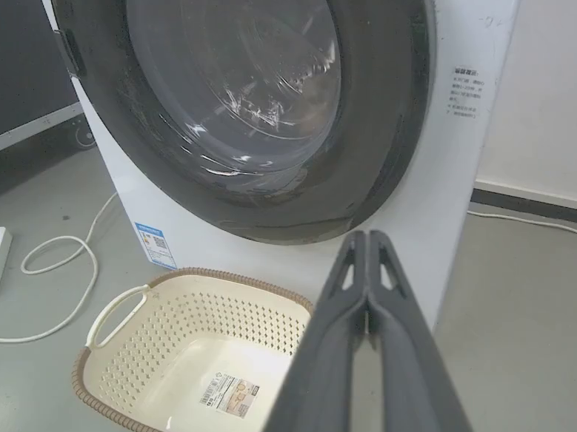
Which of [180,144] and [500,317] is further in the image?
[500,317]

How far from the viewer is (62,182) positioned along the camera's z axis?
1242 mm

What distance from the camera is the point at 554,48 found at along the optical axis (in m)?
0.668

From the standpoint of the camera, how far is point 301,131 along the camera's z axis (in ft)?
1.590

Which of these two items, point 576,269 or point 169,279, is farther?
point 576,269

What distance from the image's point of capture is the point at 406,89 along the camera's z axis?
30.6 cm

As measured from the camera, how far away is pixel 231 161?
1.801ft

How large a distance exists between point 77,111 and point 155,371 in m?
0.996

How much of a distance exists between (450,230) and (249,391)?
41.7 cm

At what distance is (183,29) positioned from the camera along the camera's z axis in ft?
1.618

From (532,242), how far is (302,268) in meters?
0.612

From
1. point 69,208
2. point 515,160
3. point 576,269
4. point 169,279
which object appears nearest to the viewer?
point 169,279

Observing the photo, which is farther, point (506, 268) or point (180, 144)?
point (506, 268)

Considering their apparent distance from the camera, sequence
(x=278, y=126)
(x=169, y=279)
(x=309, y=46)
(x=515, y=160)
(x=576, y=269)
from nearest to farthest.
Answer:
(x=309, y=46) → (x=278, y=126) → (x=169, y=279) → (x=576, y=269) → (x=515, y=160)

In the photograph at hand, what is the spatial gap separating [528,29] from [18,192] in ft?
4.709

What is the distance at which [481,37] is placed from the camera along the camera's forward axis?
0.297 meters

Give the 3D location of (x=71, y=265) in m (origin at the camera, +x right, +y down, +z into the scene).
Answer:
(-0.486, 0.114, 0.912)

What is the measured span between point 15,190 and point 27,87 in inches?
12.18

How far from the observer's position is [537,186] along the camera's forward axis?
83.4 cm

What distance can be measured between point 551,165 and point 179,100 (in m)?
0.831

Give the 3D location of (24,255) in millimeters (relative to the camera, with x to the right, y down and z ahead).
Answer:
(-619, 95, 965)

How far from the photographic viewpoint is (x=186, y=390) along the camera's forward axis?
621 mm

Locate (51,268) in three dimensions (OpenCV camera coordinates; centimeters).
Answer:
(-52.9, 12.1, 91.2)
